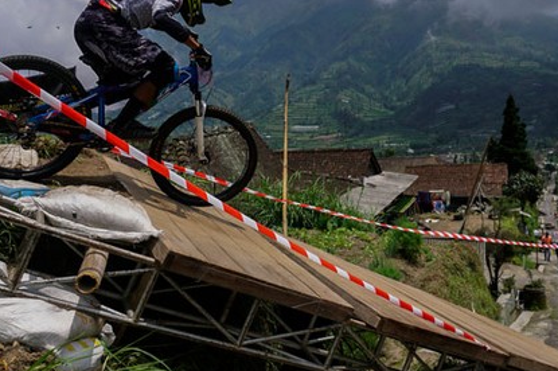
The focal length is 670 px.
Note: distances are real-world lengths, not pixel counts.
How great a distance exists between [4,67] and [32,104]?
114 cm

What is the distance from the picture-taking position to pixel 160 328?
4725mm

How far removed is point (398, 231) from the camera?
12559 millimetres

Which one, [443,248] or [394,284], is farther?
[443,248]

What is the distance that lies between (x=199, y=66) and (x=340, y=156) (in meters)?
26.0

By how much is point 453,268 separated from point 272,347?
9.32 metres

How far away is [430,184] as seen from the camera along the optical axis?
60305mm

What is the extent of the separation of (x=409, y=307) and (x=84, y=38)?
11.2 ft

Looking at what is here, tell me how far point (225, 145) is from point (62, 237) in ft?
11.4

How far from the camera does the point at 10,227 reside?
17.6 feet

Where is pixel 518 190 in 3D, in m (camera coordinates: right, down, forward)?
(23.00, 0.48, 63.26)

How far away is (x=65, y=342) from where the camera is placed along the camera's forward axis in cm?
455

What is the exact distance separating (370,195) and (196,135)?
10.5 meters

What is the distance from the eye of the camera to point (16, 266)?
4423 mm

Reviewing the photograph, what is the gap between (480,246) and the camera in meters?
21.7

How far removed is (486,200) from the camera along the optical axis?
6434cm

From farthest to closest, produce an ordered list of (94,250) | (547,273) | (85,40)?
(547,273) > (85,40) > (94,250)

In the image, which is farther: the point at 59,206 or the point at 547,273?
the point at 547,273

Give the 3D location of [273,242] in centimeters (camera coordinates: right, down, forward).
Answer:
(-5, 56, 665)

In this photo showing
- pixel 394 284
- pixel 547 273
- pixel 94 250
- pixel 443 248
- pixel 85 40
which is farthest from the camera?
pixel 547 273

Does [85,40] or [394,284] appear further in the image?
[394,284]

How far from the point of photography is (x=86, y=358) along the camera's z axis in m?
4.56

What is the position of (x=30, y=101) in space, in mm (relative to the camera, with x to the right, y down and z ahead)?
(-2058, -702, 5735)
